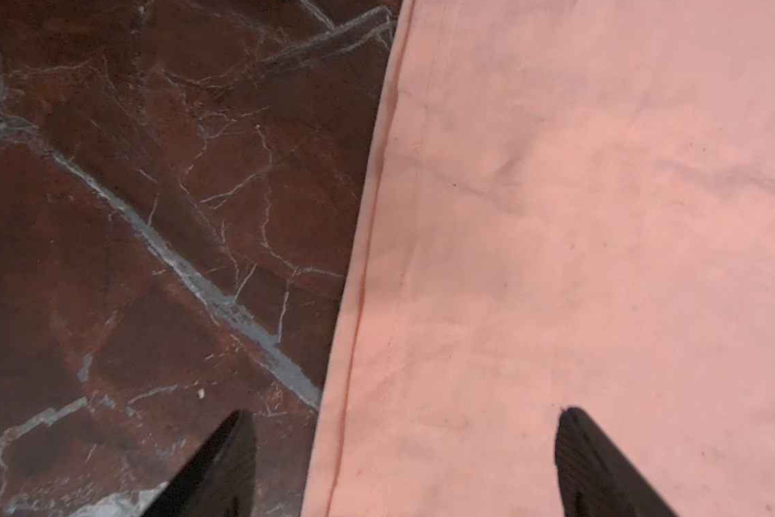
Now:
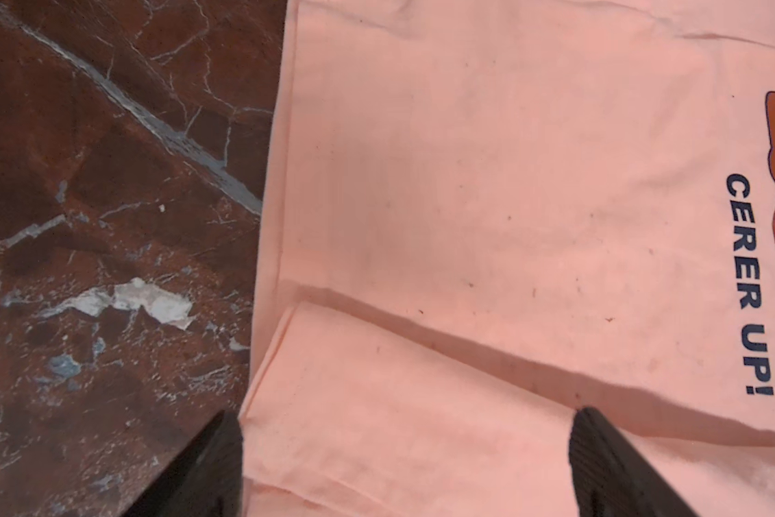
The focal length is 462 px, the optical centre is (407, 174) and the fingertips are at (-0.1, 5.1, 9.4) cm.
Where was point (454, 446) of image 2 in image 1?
out of view
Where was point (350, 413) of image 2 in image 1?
out of view
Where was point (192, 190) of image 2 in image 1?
[238, 371]
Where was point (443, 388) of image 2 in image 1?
out of view
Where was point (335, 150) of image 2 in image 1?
[410, 350]
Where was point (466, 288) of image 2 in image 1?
out of view
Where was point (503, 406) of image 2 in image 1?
out of view
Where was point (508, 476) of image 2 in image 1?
out of view
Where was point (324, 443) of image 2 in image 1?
out of view
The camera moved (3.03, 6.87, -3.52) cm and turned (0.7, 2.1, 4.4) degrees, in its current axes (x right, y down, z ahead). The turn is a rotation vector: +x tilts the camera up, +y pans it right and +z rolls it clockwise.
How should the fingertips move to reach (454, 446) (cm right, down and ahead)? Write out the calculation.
In image 1: out of view, so can't triangulate
Depth by eye: about 18.6 cm
Right of the camera: about 1.9 cm
Down from the camera: about 10.2 cm
Offset = (right, down, depth) - fingertips = (1.9, 10.2, 18.6) - (-0.1, 5.1, 9.4) = (2.0, 5.1, 9.2) cm
Between the fingers? no
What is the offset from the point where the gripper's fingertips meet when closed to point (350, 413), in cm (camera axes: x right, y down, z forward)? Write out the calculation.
In image 1: out of view, so can't triangulate
Depth by eye: about 18.4 cm
Right of the camera: about -2.3 cm
Down from the camera: about 8.9 cm
Offset = (right, down, depth) - fingertips = (-2.3, 8.9, 18.4) - (-0.1, 5.1, 9.4) = (-2.2, 3.8, 9.0) cm
Between the fingers? no
